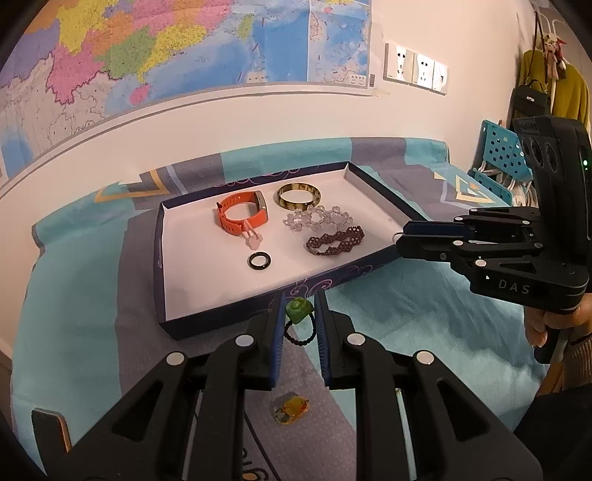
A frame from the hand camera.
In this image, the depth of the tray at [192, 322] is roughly 153 millimeters.
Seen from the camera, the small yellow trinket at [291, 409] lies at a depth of 122 millimeters.
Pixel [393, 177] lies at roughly 379 millimeters from the camera.
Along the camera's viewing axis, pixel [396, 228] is 277 millimeters out.
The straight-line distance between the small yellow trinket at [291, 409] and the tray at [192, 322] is 97 millimeters.
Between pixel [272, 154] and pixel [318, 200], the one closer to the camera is pixel [318, 200].
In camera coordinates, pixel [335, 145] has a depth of 410 millimeters.
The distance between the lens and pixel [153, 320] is 169 millimeters.
